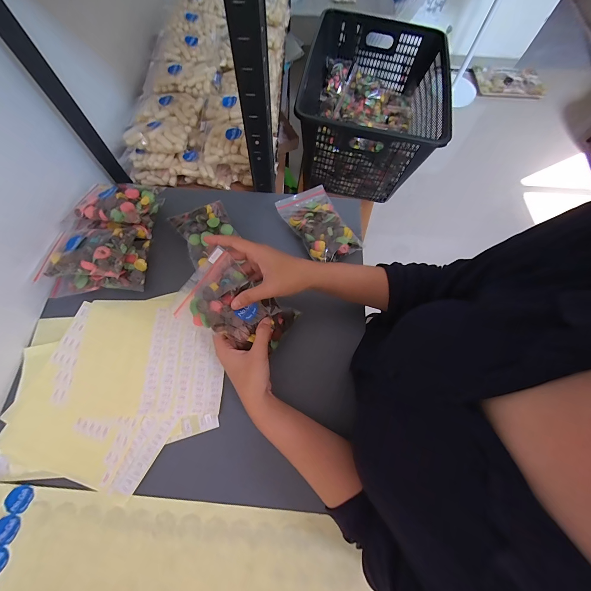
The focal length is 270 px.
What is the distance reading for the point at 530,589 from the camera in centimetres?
13.1

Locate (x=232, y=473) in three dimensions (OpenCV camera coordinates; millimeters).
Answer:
(-81, 229, 347)

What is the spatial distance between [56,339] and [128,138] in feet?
1.163

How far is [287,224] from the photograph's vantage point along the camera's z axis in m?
0.460

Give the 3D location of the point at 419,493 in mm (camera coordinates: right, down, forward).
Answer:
(92, 148, 201)

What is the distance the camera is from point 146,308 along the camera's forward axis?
0.419 metres

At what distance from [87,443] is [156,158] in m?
0.464

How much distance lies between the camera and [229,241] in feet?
1.067

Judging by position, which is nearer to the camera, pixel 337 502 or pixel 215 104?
pixel 337 502

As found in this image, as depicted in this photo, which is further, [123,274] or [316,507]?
[123,274]

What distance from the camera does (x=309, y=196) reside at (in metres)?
0.486

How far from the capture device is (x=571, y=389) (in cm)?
15.4

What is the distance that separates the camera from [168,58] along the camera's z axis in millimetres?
563

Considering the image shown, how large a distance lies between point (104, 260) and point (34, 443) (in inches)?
9.89

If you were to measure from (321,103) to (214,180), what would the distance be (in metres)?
0.835

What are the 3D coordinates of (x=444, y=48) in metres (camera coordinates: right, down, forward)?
(0.504, -0.835, 0.912)

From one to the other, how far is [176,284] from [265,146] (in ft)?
0.872

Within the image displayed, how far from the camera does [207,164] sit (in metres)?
0.498

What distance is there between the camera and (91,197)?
0.433 metres

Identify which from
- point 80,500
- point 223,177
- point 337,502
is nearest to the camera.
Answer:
point 337,502

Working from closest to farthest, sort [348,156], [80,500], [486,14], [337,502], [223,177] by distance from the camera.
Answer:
[337,502] → [80,500] → [223,177] → [348,156] → [486,14]

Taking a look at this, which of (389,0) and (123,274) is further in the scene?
(389,0)

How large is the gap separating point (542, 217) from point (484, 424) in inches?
105.30
